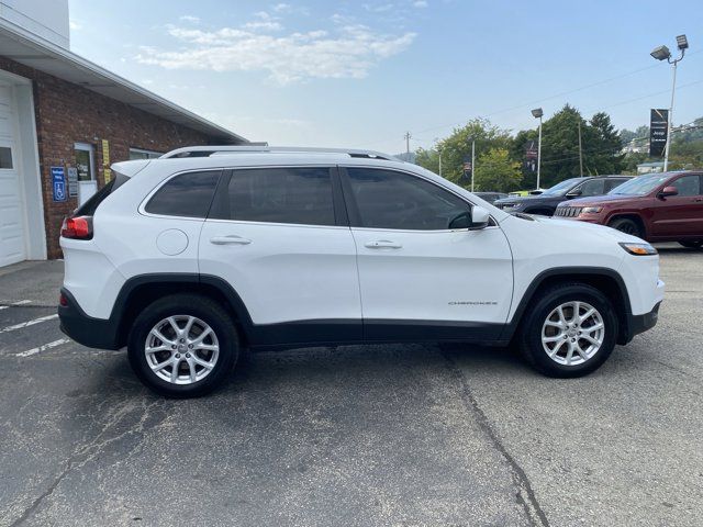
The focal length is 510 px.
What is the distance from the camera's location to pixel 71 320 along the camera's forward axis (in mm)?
3756

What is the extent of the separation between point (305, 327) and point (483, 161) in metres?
65.3

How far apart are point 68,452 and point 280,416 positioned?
4.32 ft

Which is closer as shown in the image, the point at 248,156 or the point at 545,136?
the point at 248,156

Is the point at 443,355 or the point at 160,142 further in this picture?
the point at 160,142

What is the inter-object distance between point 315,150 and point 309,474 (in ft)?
8.23

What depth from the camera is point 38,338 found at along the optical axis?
5.34 metres

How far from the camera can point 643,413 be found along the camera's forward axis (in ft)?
11.6

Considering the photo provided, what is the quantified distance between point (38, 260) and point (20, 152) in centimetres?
203

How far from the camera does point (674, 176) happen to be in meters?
10.6

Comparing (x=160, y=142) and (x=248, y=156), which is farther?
(x=160, y=142)

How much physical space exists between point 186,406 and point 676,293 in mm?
6797

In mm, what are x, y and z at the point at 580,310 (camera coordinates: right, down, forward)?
(1840, 375, 4105)

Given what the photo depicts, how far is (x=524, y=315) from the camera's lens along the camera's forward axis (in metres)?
4.07

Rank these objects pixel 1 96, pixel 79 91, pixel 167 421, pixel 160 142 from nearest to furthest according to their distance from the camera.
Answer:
pixel 167 421 → pixel 1 96 → pixel 79 91 → pixel 160 142

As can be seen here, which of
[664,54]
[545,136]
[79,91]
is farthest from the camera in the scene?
[545,136]

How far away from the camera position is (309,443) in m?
3.22

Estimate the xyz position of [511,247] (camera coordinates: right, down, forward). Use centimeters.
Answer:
(123, -12, 393)

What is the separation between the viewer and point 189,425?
346 centimetres

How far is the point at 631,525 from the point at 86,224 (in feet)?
12.4

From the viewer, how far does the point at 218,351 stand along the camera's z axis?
3783 mm

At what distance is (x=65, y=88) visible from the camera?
33.4 feet

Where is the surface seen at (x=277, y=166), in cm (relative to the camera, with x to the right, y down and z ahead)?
(-57, -74, 390)
